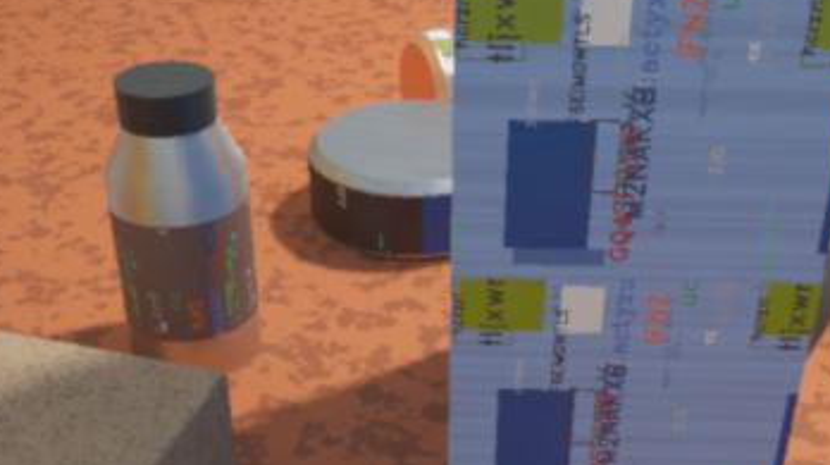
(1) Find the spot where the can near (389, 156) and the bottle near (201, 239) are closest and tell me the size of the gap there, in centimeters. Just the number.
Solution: 5.4
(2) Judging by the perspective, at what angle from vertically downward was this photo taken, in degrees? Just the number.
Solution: 61
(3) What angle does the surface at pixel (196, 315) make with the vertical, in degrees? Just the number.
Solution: 0
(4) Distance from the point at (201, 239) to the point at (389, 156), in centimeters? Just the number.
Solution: 11.1
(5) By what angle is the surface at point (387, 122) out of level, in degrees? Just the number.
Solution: 0
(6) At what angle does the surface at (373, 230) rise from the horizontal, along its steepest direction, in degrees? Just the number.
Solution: 90
